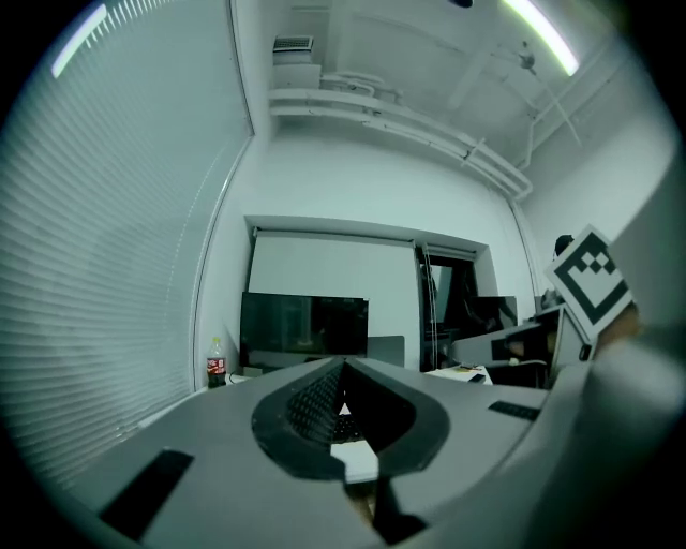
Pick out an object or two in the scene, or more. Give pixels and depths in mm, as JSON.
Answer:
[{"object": "monitor", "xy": [302, 330], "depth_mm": 732}]

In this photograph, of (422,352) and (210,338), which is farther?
(422,352)

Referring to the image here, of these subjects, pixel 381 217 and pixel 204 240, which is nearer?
pixel 204 240

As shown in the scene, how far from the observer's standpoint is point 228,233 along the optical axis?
873 mm

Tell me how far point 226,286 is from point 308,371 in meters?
1.04

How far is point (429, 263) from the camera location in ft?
4.70

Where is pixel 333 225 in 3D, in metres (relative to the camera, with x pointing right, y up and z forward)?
(-0.065, 0.378, 1.204)

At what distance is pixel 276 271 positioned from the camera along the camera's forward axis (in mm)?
1134

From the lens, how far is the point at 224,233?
82.7 centimetres

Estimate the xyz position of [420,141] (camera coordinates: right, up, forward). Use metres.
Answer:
(0.872, 1.498, 1.395)

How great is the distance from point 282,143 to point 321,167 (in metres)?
0.60

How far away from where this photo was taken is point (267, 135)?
3.956 ft

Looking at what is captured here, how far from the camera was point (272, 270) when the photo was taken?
1.13 metres

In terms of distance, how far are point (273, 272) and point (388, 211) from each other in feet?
3.30

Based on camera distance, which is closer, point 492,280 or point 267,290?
point 267,290

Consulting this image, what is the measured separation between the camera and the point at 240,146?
861 millimetres

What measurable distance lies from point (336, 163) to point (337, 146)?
0.31m

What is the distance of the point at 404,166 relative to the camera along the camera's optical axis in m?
1.46
